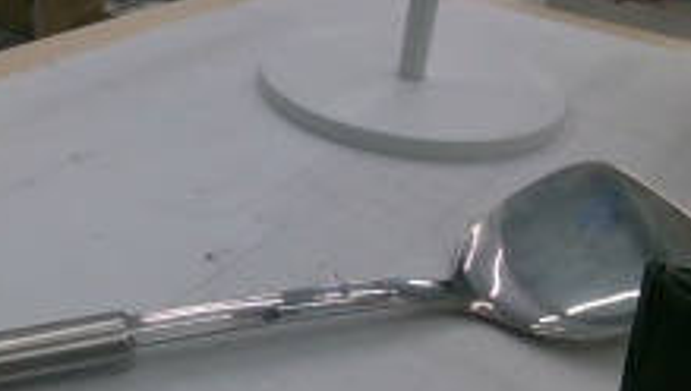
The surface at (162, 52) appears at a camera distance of 52.8 cm.
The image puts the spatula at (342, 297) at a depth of 28.8 cm.
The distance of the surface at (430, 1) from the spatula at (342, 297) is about 25.7 cm.
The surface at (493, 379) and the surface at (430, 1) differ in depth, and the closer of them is the surface at (493, 379).
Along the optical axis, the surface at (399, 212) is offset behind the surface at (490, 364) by 8.9 cm.
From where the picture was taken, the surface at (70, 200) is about 33.9 cm away.
